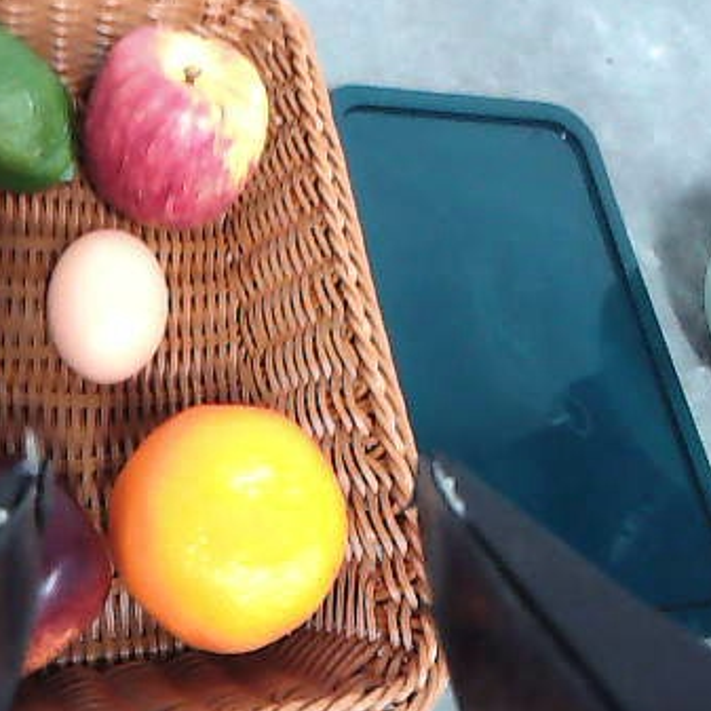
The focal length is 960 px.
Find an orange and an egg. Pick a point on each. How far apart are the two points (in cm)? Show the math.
Orange: at (226, 511), depth ≈ 29.3 cm
Egg: at (110, 290), depth ≈ 34.0 cm
Offset across the image ≈ 7.8 cm
Depth offset = 34.0 − 29.3 = 4.7 cm
Straight-line distance = √(offset across the image² + depth offset²) = √(7.8² + 4.7²) = 9.1 cm
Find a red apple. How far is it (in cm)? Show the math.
Position in the image: (176, 121)
Opposite edges: (153, 222), (197, 33)
Span in pixels = √((197 − 153)² + (222 − 33)²) = 194 px
Real span ≈ 7.6 cm
Distance = focal length × real span / span in pixels = 960 × 7.6 / 194 = 37.6 cm
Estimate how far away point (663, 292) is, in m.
0.497
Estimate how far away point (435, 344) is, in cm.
43.2
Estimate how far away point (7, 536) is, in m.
0.104
